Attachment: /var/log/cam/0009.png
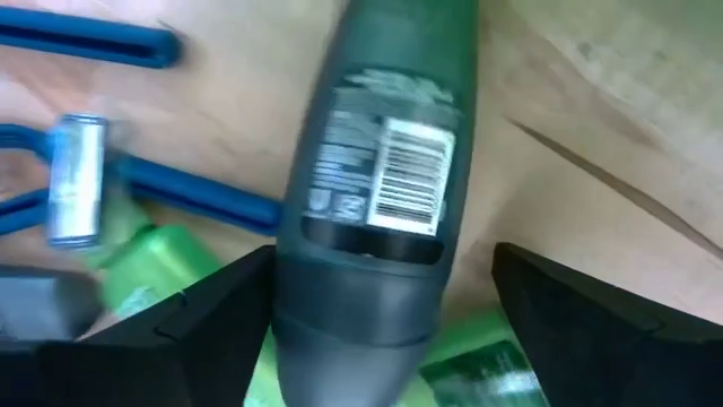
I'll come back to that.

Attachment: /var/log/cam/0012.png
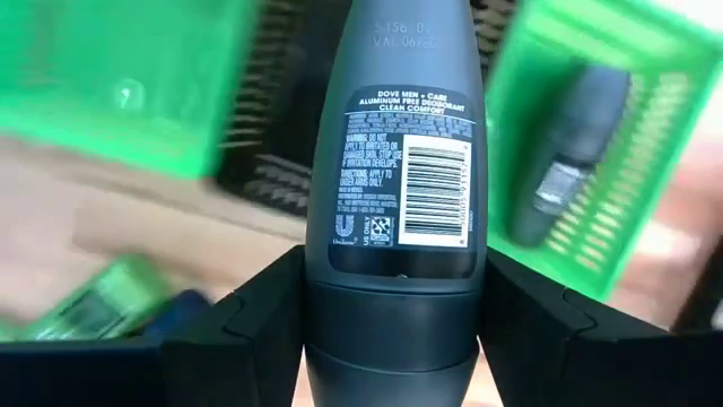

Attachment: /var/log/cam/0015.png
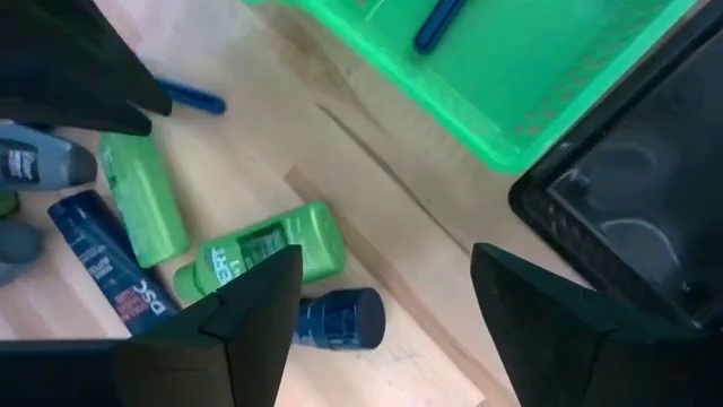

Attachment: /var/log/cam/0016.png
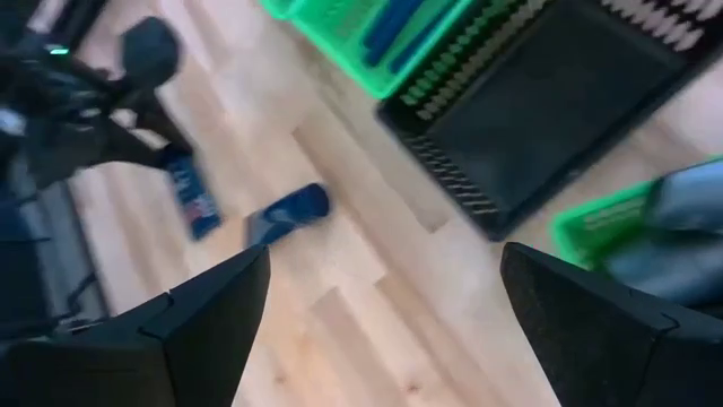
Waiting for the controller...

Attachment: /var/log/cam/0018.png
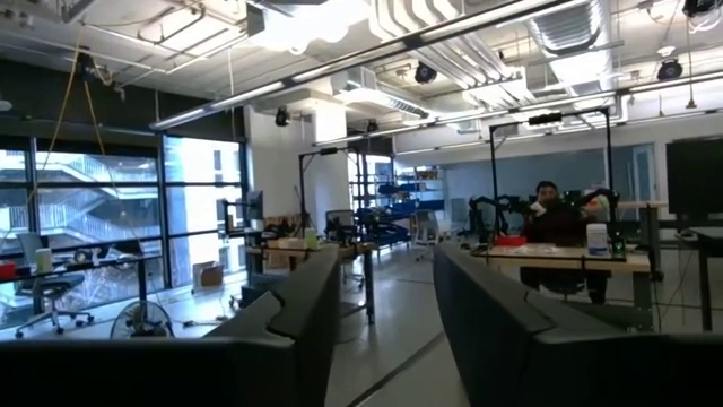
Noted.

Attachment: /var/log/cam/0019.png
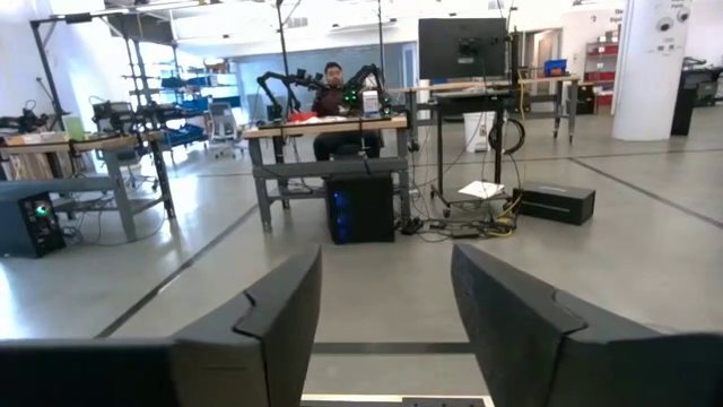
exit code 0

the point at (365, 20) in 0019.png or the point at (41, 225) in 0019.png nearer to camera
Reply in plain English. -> Of the two, the point at (365, 20) in 0019.png and the point at (41, 225) in 0019.png, the one nearest the camera is the point at (41, 225) in 0019.png.
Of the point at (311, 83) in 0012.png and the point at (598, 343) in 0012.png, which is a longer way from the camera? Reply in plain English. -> As for the point at (311, 83) in 0012.png and the point at (598, 343) in 0012.png, the farther away is the point at (311, 83) in 0012.png.
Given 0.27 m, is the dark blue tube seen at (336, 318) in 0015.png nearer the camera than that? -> yes
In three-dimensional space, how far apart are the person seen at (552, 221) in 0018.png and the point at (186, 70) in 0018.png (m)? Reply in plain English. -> Measured point to point, the person seen at (552, 221) in 0018.png and the point at (186, 70) in 0018.png are 4.349 m apart.
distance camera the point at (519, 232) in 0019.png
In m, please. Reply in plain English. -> The z-distance from the camera to the point at (519, 232) in 0019.png is 2.816 m.
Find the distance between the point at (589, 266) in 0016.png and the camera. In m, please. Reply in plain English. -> The estimated depth of the point at (589, 266) in 0016.png from the camera is 0.184 m.
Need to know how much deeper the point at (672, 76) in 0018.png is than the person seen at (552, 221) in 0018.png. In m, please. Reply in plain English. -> The front-to-back separation from the person seen at (552, 221) in 0018.png back to the point at (672, 76) in 0018.png is 1.336 m.
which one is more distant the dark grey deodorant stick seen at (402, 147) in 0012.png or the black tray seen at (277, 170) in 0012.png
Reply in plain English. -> Comparing how far the dark grey deodorant stick seen at (402, 147) in 0012.png and the black tray seen at (277, 170) in 0012.png are from the camera, the farther is the black tray.
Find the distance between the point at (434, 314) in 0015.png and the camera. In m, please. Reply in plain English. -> Judging by eye, the point at (434, 314) in 0015.png is 0.187 m from the camera.
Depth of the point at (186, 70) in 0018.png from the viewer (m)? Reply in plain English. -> The camera sees the point at (186, 70) in 0018.png at a depth of 4.470 m.
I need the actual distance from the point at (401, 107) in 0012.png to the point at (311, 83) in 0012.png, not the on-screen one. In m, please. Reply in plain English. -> The point at (311, 83) in 0012.png lies at a distance from the point at (401, 107) in 0012.png of about 0.148 m.
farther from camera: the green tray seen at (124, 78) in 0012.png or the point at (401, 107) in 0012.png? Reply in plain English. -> From the camera's viewpoint, the farther of the green tray seen at (124, 78) in 0012.png and the point at (401, 107) in 0012.png is the green tray seen at (124, 78) in 0012.png.
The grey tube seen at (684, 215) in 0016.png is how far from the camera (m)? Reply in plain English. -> The grey tube seen at (684, 215) in 0016.png has a depth from the camera of 0.137 m.
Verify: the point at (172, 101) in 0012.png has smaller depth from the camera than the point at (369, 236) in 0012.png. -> no
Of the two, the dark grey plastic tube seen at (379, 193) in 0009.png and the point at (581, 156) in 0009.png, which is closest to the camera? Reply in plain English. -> From the camera's viewpoint, the closer of the dark grey plastic tube seen at (379, 193) in 0009.png and the point at (581, 156) in 0009.png is the dark grey plastic tube seen at (379, 193) in 0009.png.
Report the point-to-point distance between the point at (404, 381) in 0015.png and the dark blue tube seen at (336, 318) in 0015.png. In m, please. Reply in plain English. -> Straight-line distance, the point at (404, 381) in 0015.png to the dark blue tube seen at (336, 318) in 0015.png: 0.063 m.
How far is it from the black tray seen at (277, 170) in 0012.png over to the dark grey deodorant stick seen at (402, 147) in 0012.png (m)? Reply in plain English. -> The straight-line distance between the black tray seen at (277, 170) in 0012.png and the dark grey deodorant stick seen at (402, 147) in 0012.png is 0.156 m.
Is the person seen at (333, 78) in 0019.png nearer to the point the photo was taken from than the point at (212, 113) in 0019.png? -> yes
